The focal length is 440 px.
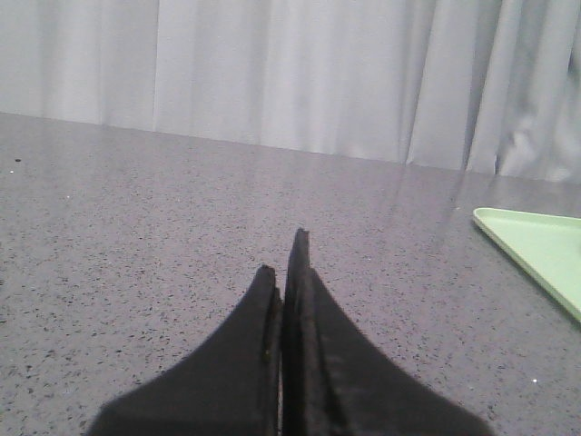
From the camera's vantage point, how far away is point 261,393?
0.209 feet

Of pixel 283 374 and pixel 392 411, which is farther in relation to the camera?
pixel 283 374

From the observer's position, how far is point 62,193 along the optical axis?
0.447 metres

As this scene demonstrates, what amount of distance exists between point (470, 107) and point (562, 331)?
511mm

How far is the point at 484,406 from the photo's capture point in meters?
0.239

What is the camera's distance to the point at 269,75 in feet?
2.409

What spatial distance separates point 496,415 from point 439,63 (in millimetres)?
602

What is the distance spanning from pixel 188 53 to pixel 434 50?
1.289 feet

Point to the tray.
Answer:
[536,246]

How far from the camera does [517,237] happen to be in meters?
0.485

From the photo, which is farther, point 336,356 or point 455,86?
point 455,86

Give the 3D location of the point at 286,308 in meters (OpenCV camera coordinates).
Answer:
(-0.001, 0.029, 0.118)

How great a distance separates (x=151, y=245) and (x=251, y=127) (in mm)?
430

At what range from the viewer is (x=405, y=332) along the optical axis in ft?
0.961

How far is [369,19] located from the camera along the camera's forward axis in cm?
70.8

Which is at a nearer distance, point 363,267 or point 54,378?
point 54,378

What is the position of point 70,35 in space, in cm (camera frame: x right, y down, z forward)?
(-34.8, -25.5, 70.8)

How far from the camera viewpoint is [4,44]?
71.4 cm
